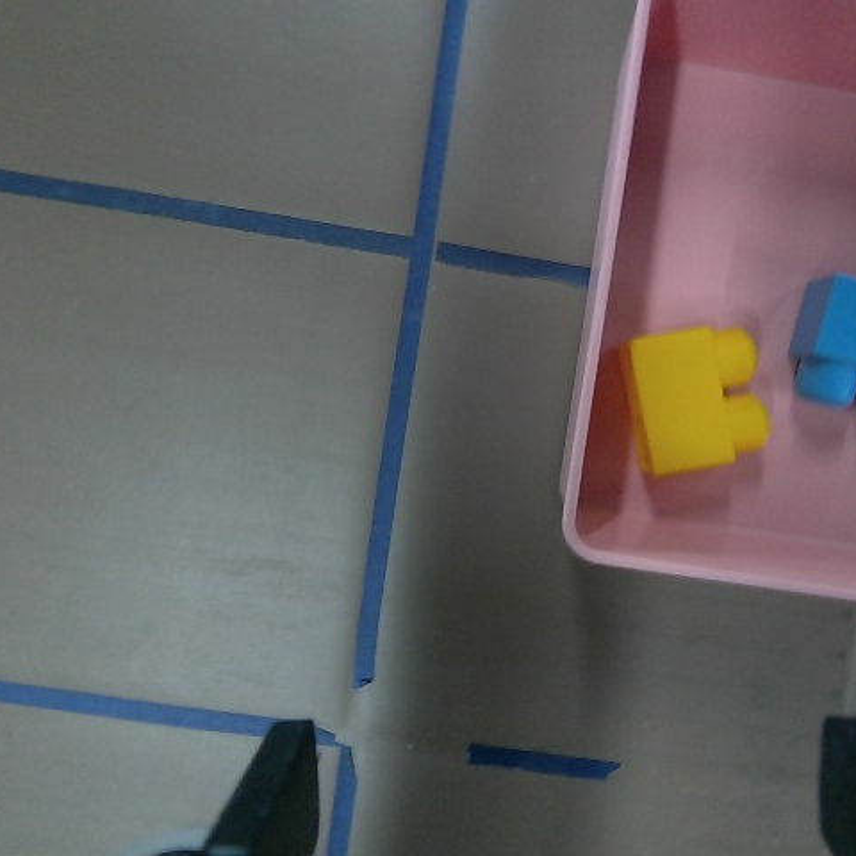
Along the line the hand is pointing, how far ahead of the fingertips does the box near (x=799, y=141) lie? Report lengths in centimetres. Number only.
26.0
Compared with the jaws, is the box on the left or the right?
right
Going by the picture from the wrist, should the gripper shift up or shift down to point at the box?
up
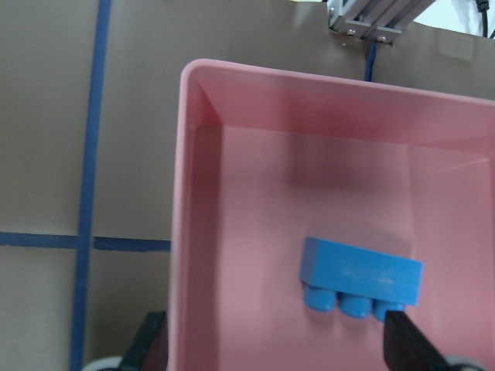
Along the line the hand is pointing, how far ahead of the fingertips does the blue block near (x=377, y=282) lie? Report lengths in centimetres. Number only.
13.1
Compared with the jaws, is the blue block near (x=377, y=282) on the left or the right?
right
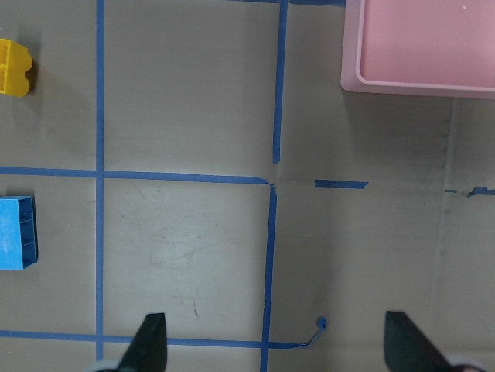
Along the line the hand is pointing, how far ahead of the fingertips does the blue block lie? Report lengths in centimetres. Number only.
30.3
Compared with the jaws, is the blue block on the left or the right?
left
